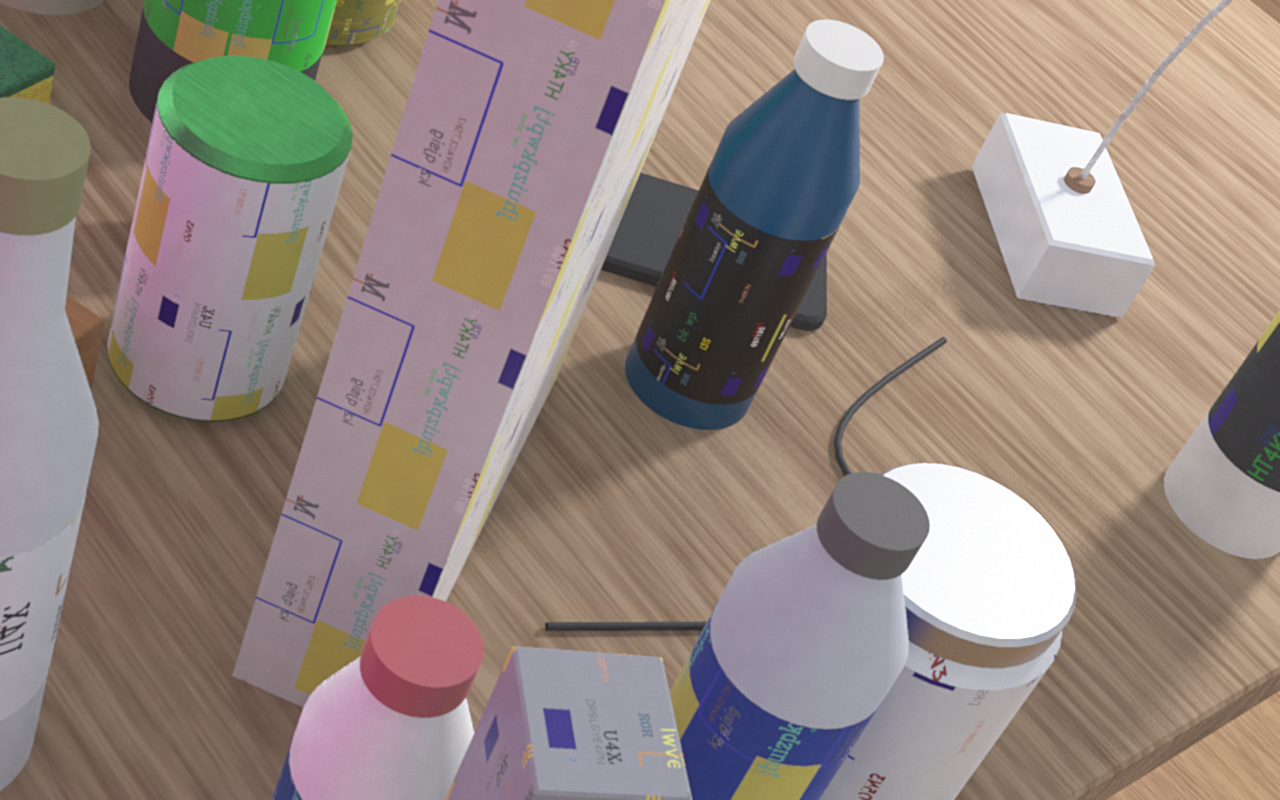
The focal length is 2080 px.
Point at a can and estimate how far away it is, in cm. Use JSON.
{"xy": [226, 236], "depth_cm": 69.5}
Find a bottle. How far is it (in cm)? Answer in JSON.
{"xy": [756, 235], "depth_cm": 77.7}
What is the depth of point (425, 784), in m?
0.547
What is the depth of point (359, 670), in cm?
54.5
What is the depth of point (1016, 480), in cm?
88.6
